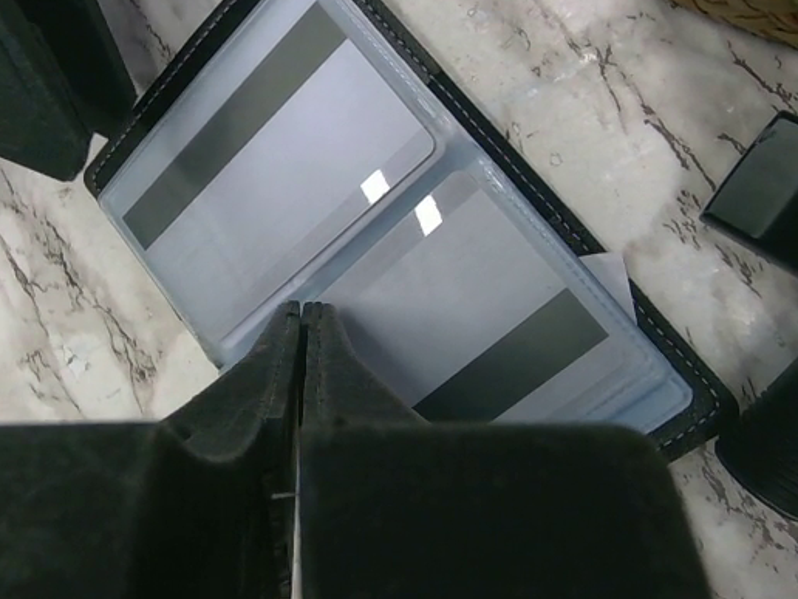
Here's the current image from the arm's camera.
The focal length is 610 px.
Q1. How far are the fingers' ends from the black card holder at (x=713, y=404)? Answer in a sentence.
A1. The black card holder is 9.1 cm away.

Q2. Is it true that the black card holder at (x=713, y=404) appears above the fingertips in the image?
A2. No.

